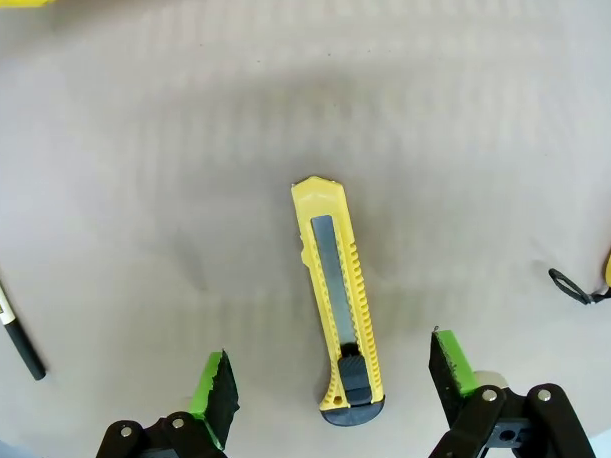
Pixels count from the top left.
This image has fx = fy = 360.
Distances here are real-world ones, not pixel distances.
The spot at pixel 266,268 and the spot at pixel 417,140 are 3.6 in apart.
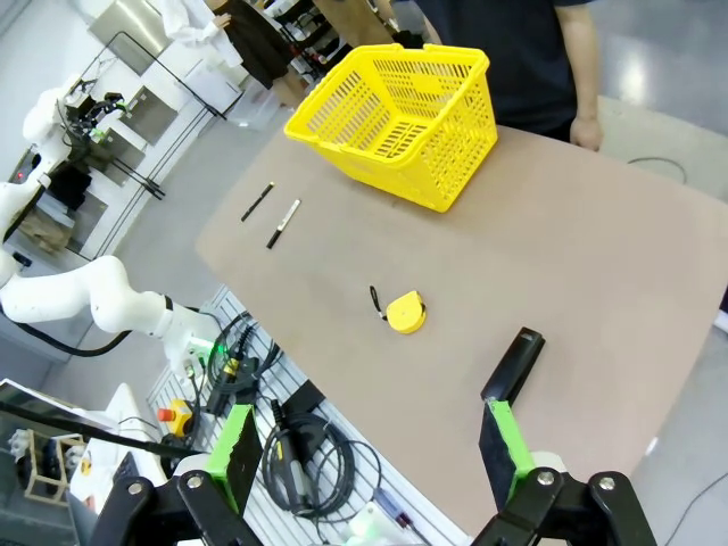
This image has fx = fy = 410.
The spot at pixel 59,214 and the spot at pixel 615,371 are 176.8 in apart.
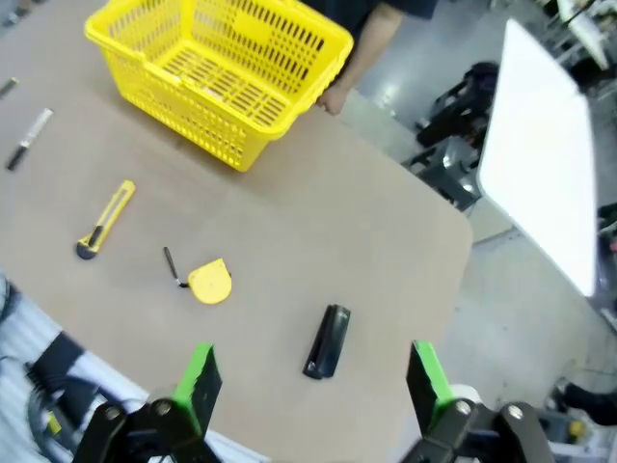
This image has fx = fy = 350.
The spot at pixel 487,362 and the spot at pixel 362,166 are 67.1 in apart.
